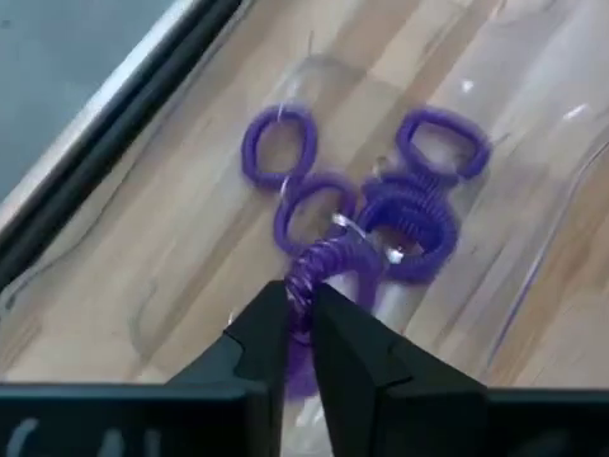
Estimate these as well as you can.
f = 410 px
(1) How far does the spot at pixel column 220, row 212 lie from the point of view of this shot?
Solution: Depth: 24 cm.
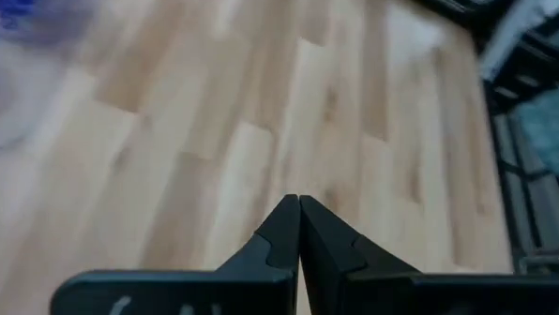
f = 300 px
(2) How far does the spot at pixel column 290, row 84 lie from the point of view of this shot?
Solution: Depth: 34 cm.
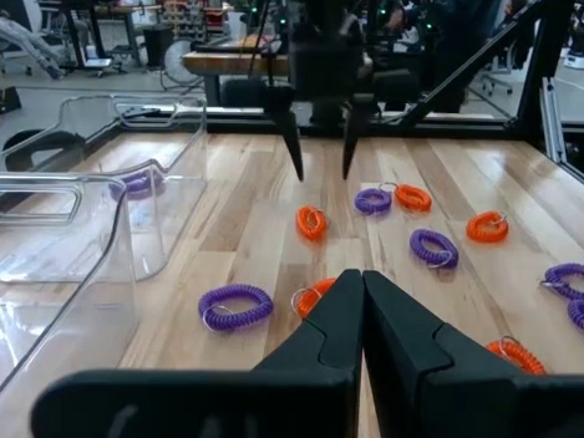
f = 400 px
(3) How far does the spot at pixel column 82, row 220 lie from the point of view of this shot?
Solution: Depth: 31 cm.
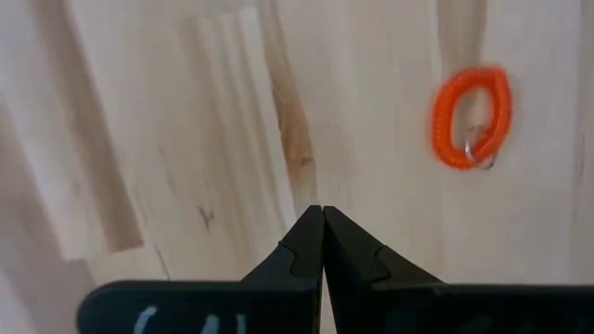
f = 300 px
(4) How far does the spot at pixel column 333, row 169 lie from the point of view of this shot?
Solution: Depth: 16 cm.
